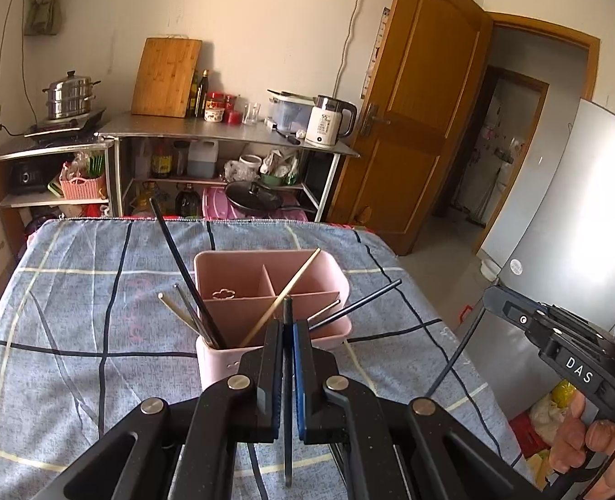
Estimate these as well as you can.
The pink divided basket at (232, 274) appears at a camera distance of 28.1 centimetres.
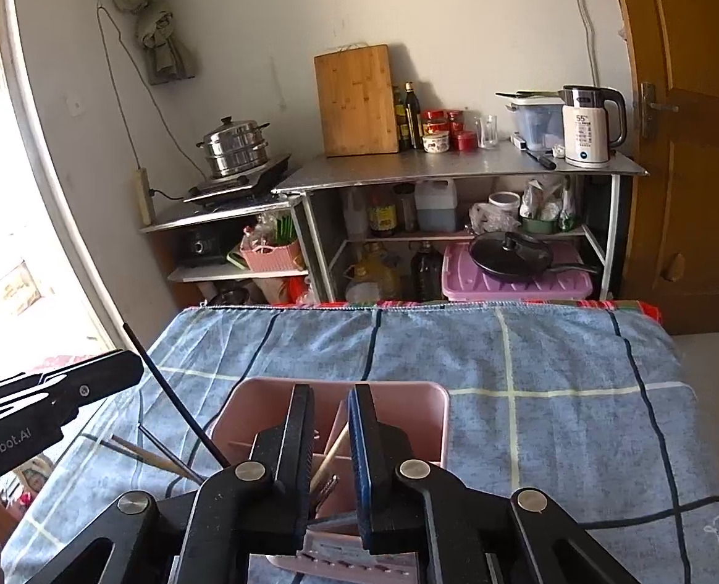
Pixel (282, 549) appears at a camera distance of 6.3 centimetres.
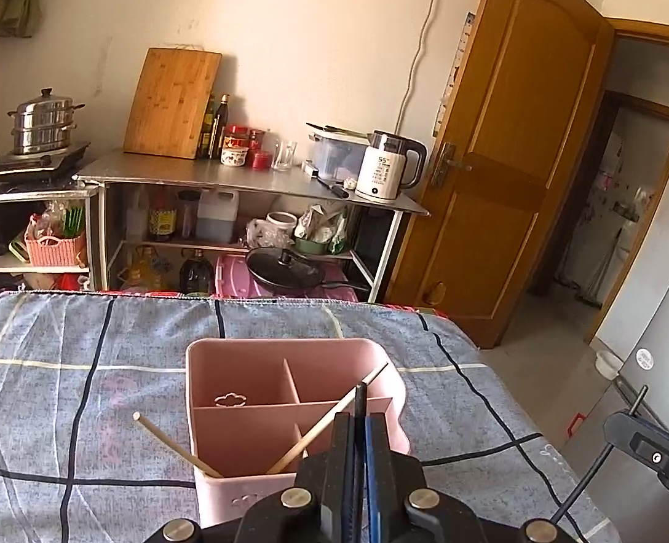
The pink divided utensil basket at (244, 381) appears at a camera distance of 26.7 centimetres.
